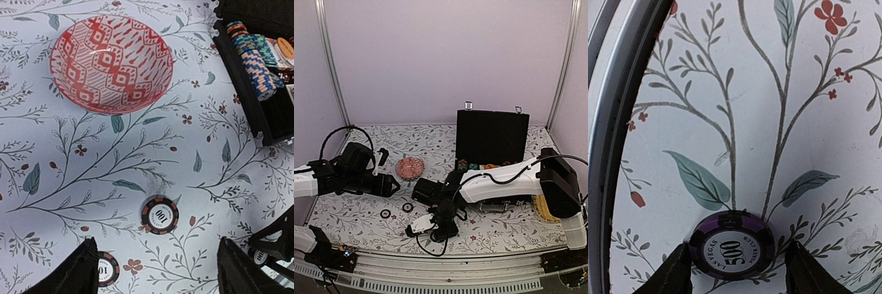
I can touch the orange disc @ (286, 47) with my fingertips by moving 0.238 m right, 0.115 m up and 0.293 m forward.
